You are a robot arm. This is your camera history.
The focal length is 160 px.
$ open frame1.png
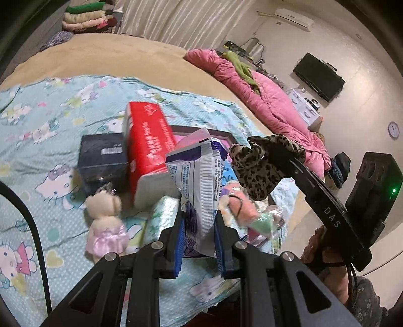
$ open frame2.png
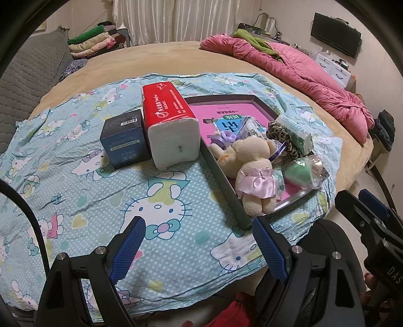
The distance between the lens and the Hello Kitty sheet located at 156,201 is twenty-two centimetres.
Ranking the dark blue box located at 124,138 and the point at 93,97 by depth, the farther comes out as the point at 93,97.
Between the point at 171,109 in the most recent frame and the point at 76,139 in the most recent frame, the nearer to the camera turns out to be the point at 171,109 in the most recent frame.
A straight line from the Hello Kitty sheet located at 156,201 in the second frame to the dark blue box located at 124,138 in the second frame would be eleven centimetres long.
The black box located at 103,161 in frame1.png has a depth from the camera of eighteen centimetres.
